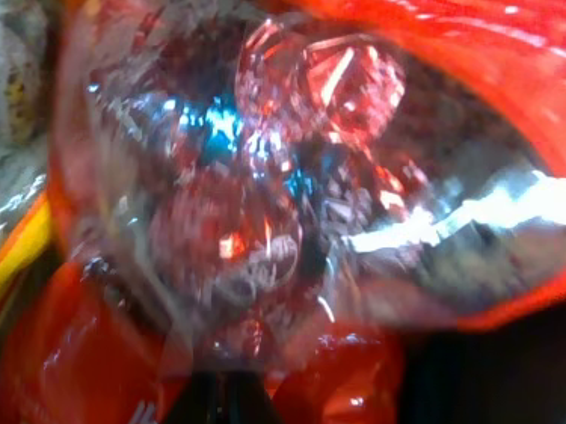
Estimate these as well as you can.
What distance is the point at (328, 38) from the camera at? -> 73 millimeters.
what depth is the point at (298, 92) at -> 73 millimeters.
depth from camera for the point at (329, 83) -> 73 millimeters.
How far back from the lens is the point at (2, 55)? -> 78 millimeters.
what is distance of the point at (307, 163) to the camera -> 74 millimeters.
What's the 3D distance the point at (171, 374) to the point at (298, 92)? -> 52 millimeters.
